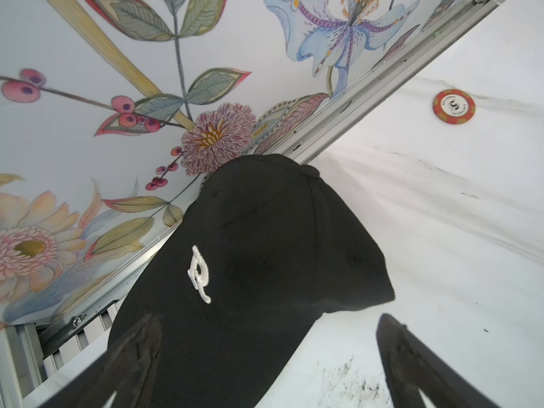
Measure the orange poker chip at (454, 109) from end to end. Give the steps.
Physical size: about 3.8 cm
Opposite edges: (454, 89), (454, 124)
Size in the image = 124 - 89 = 35 px
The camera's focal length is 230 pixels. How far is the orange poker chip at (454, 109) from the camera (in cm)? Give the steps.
Distance = focal length * physical size / size in the image = 230 * 3.8 / 35 = 25.0 cm
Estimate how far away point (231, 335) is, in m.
0.183
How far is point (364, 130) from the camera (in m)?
0.247
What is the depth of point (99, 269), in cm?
26.2
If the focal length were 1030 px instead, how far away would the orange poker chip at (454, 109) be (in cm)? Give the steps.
Distance = focal length * physical size / size in the image = 1030 * 3.8 / 35 = 111.8 cm
